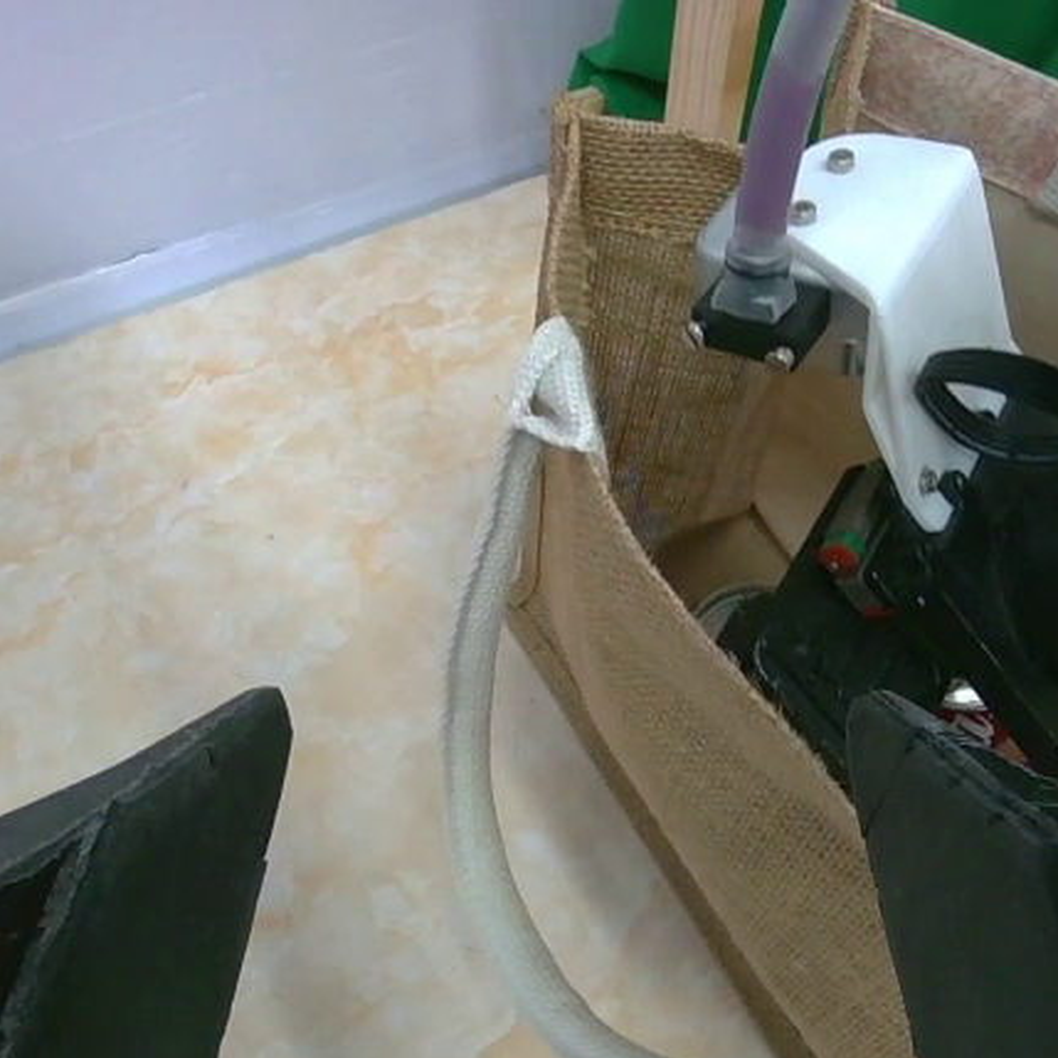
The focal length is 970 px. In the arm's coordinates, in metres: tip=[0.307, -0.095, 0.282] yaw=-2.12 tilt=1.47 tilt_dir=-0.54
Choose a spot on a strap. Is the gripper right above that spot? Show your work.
Strap: pixel (553, 405)
Going straight down, the gripper lands at: (581, 1034)
Error right in the picture ≈ -0.004 m
Error up in the picture ≈ 0.069 m
Picture right, in the arm's axes = (cos(yaw), sin(yaw)) = (cos(-2.12), sin(-2.12)) = (-0.522, -0.853)
Picture up, in the arm's axes = (-sin(yaw), cos(yaw)) = (0.853, -0.522)
Move = error right · picture right + error up · picture up = -0.004 · (-0.522, -0.853) + 0.069 · (0.853, -0.522) = (0.061, -0.033) m
New position = tip + move = (0.307, -0.095) + (0.061, -0.033) = (0.368, -0.128) m
Distance to move = √(0.061² + (-0.033)²) = 0.069 m
Lined up (within 0.02 m)? 0.069 ≥ 0.02, so no
